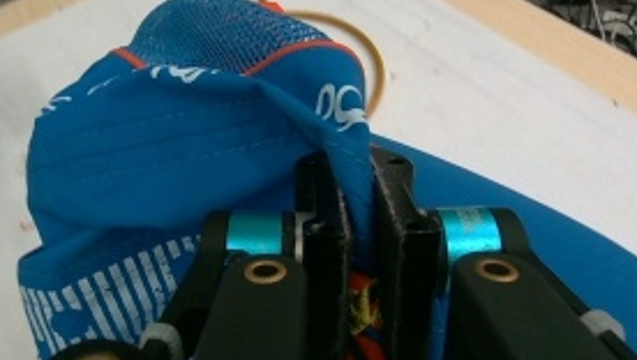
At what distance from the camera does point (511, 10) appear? 42.9 centimetres
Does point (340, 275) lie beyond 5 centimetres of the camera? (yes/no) yes
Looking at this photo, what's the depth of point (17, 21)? 47.0 centimetres
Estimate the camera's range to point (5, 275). 29.5 centimetres
